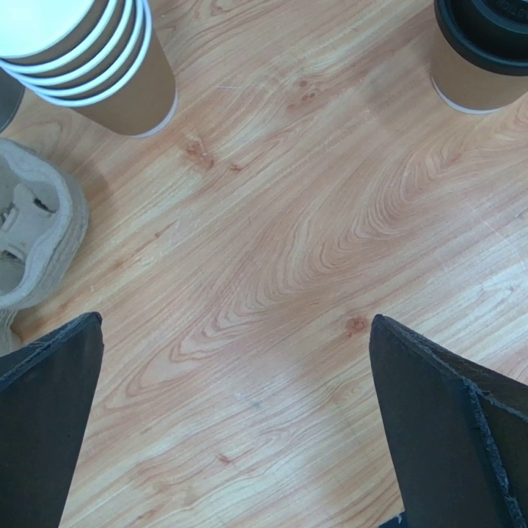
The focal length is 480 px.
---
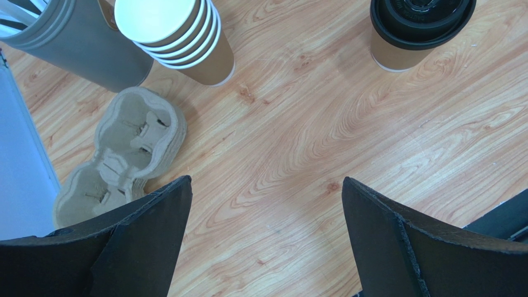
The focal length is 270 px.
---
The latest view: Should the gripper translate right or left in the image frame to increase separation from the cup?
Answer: left
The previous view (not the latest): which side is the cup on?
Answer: right
